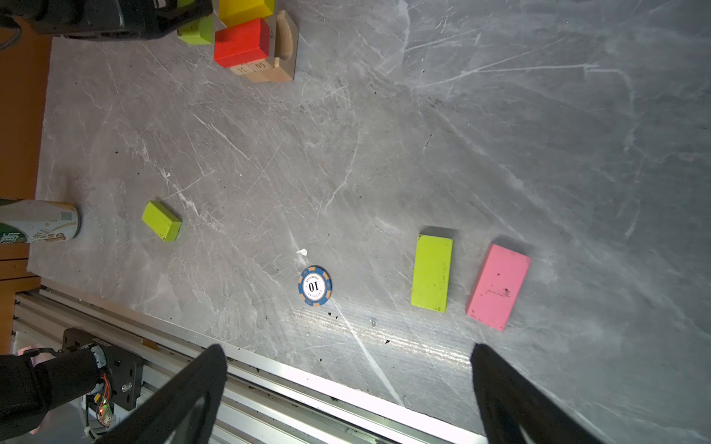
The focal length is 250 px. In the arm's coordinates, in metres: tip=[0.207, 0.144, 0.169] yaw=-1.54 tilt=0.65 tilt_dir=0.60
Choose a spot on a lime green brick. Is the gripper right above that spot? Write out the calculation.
Lime green brick: pixel (433, 256)
Spot straight below the gripper: (406, 281)
Error right in the picture ≈ 0.026 m
Error up in the picture ≈ 0.024 m
Picture right, in the arm's axes = (cos(yaw), sin(yaw)) = (cos(-1.54), sin(-1.54)) = (0.031, -1.000)
Picture up, in the arm's axes = (-sin(yaw), cos(yaw)) = (1.000, 0.031)
Move = error right × picture right + error up × picture up = 0.026 × (0.031, -1.000) + 0.024 × (1.000, 0.031) = (0.025, -0.025) m
Target = tip + move = (0.207, 0.144) + (0.025, -0.025) = (0.232, 0.119) m
Length of the move = √(0.025² + (-0.025)²) = 0.035 m
Lined up (within 0.02 m)? 0.035 ≥ 0.02, so no
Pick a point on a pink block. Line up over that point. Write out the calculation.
Pink block: pixel (492, 299)
Spot straight below the gripper: (406, 281)
Error right in the picture ≈ 0.071 m
Error up in the picture ≈ -0.006 m
Picture right, in the arm's axes = (cos(yaw), sin(yaw)) = (cos(-1.54), sin(-1.54)) = (0.031, -1.000)
Picture up, in the arm's axes = (-sin(yaw), cos(yaw)) = (1.000, 0.031)
Move = error right × picture right + error up × picture up = 0.071 × (0.031, -1.000) + (-0.006) × (1.000, 0.031) = (-0.004, -0.071) m
Target = tip + move = (0.207, 0.144) + (-0.004, -0.071) = (0.203, 0.073) m
Length of the move = √((-0.004)² + (-0.071)²) = 0.071 m
Lined up before the move (within 0.02 m)? 0.071 ≥ 0.02, so no
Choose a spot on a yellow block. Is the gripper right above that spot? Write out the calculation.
Yellow block: pixel (233, 19)
Spot straight below the gripper: (406, 281)
Error right in the picture ≈ -0.165 m
Error up in the picture ≈ 0.253 m
Picture right, in the arm's axes = (cos(yaw), sin(yaw)) = (cos(-1.54), sin(-1.54)) = (0.031, -1.000)
Picture up, in the arm's axes = (-sin(yaw), cos(yaw)) = (1.000, 0.031)
Move = error right × picture right + error up × picture up = -0.165 × (0.031, -1.000) + 0.253 × (1.000, 0.031) = (0.248, 0.173) m
Target = tip + move = (0.207, 0.144) + (0.248, 0.173) = (0.455, 0.317) m
Length of the move = √(0.248² + 0.173²) = 0.302 m
Lined up (within 0.02 m)? 0.302 ≥ 0.02, so no
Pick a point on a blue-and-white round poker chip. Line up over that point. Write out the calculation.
Blue-and-white round poker chip: pixel (314, 279)
Spot straight below the gripper: (406, 281)
Error right in the picture ≈ -0.097 m
Error up in the picture ≈ -0.004 m
Picture right, in the arm's axes = (cos(yaw), sin(yaw)) = (cos(-1.54), sin(-1.54)) = (0.031, -1.000)
Picture up, in the arm's axes = (-sin(yaw), cos(yaw)) = (1.000, 0.031)
Move = error right × picture right + error up × picture up = -0.097 × (0.031, -1.000) + (-0.004) × (1.000, 0.031) = (-0.007, 0.097) m
Target = tip + move = (0.207, 0.144) + (-0.007, 0.097) = (0.200, 0.241) m
Length of the move = √((-0.007)² + 0.097²) = 0.097 m
Lined up before the move (within 0.02 m)? 0.097 ≥ 0.02, so no
